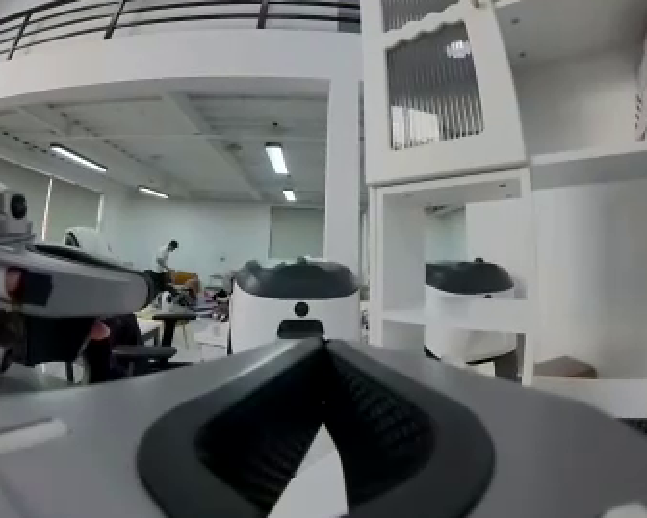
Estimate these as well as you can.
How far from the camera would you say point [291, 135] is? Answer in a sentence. It's roughly 3.45 meters from the lens.
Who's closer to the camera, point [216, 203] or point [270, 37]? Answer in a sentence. It looks like point [270, 37] is nearer.
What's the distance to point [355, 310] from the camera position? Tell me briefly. Close to 1.17 meters.
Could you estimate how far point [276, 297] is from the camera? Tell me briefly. About 1.07 meters.
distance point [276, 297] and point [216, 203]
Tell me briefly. approx 4.45 meters
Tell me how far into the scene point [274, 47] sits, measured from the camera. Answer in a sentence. That's 1.80 meters.
